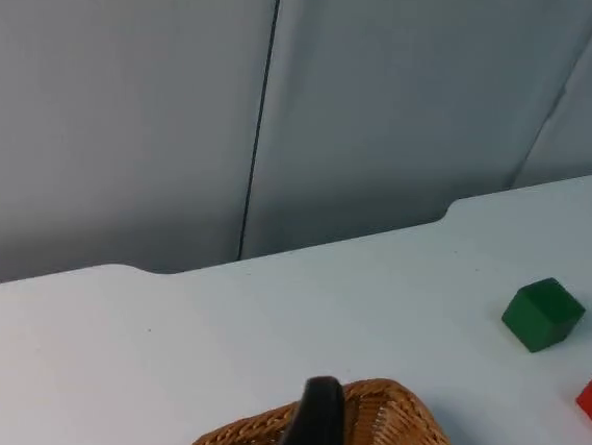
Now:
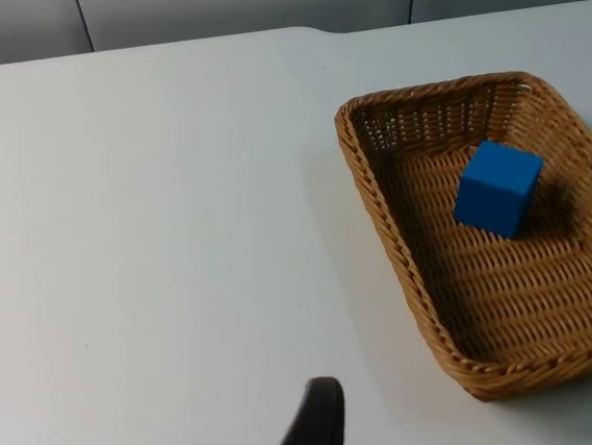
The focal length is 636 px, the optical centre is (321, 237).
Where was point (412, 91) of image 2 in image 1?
[269, 420]
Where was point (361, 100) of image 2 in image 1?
[209, 444]
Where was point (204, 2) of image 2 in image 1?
out of view
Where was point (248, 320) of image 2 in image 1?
out of view
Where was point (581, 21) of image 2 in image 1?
[422, 256]
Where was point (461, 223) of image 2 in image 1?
out of view
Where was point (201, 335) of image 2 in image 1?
out of view
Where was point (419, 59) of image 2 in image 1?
[264, 316]
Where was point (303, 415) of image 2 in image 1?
on the gripper
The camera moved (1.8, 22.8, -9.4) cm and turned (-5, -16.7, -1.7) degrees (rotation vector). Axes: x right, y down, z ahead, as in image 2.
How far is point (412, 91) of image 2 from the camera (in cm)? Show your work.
In image 1: (269, 420)
Lens distortion: small
Corrected for the turn = (269, 420) rotated by (5, 16.7, 1.7) degrees = (451, 365)
Shift in y = 365 - 91 = 274 px
Pixels from centre = 365 - 237 = 128 px
Depth = (focal length · move down - pixels from centre · move ahead) / shift = (636 · 22.8 - 128 · (-9.4)) / 274 = (14500.8 - (-1203.2)) / 274 = 15704 / 274 = 57.3 cm
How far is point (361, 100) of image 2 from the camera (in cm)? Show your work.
In image 1: (209, 444)
Lens distortion: small
Corrected for the turn = (209, 444) rotated by (5, 16.7, 1.7) degrees = (391, 382)
Shift in y = 382 - 100 = 282 px
Pixels from centre = 382 - 237 = 145 px
Depth = (focal length · move down - pixels from centre · move ahead) / shift = (636 · 22.8 - 145 · (-9.4)) / 282 = (14500.8 - (-1363)) / 282 = 15863.8 / 282 = 56.3 cm
